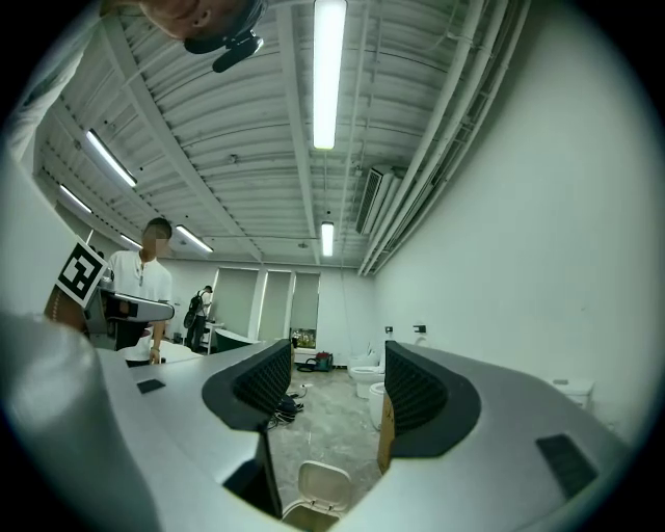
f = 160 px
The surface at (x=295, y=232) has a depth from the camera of 3.13 m.
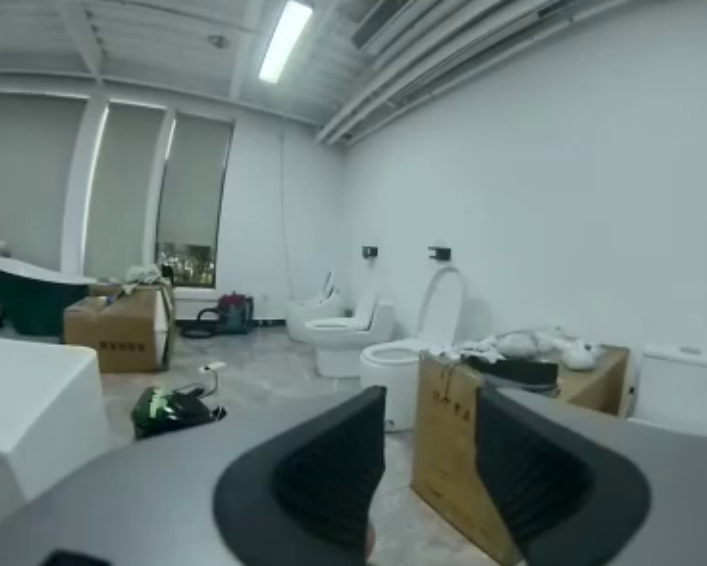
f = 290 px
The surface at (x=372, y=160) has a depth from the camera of 3.11 m.
